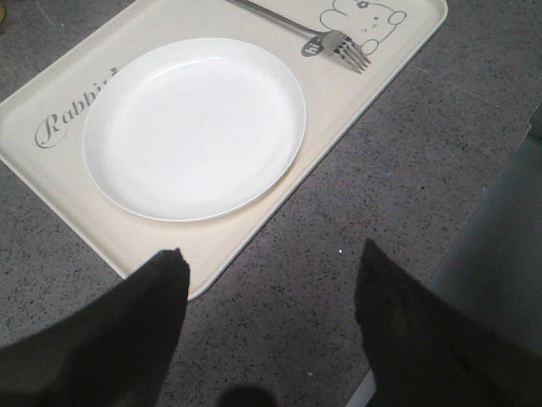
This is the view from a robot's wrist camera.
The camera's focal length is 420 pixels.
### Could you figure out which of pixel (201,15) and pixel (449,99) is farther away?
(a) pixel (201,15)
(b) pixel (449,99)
a

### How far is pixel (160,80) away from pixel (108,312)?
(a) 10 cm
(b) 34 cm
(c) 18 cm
b

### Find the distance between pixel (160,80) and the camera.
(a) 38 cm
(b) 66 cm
a

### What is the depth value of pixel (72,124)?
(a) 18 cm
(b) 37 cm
b

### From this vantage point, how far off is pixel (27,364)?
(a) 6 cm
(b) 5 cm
a

